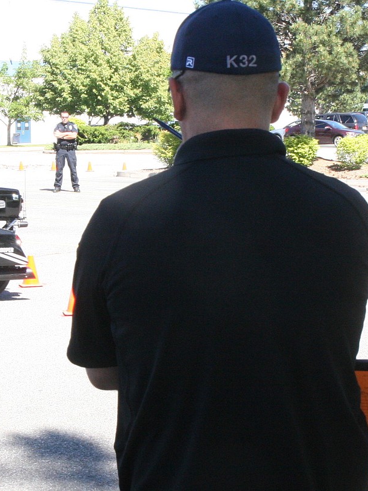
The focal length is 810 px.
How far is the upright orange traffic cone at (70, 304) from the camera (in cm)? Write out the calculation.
Edge pixels: (73, 289), (64, 315)
Physical size ≈ 26.4 cm
Size in the image = √((73 - 64)² + (315 - 289)²) = 28 px
Depth = focal length · physical size / size in the image = 810 · 26.4 / 28 = 763.7 cm
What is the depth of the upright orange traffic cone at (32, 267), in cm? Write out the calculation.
Edge pixels: (31, 255), (31, 287)
Physical size ≈ 36.3 cm
Size in the image = 287 - 255 = 32 px
Depth = focal length · physical size / size in the image = 810 · 36.3 / 32 = 918.8 cm
